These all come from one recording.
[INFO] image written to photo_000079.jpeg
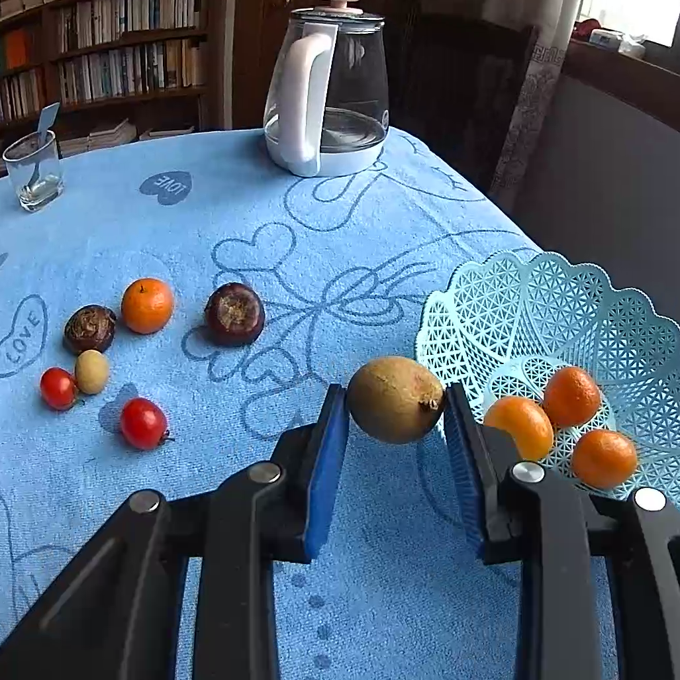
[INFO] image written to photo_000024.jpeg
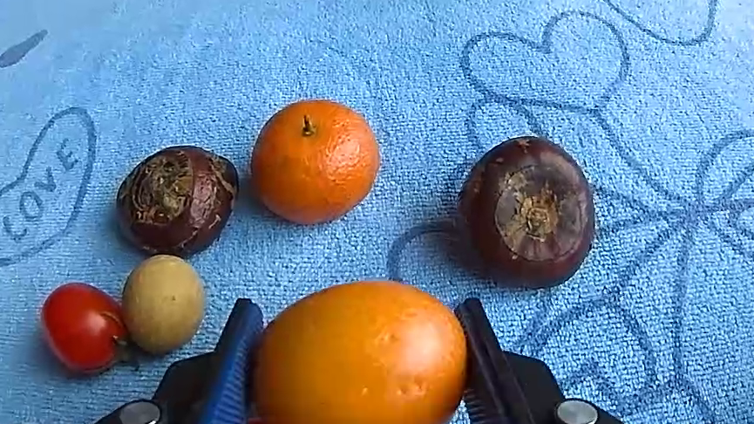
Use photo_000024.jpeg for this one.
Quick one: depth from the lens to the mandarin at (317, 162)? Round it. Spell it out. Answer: six inches
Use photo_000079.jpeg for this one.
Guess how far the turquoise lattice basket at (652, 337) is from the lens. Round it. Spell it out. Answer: eleven inches
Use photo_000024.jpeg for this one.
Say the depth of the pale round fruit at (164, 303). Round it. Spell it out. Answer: five inches
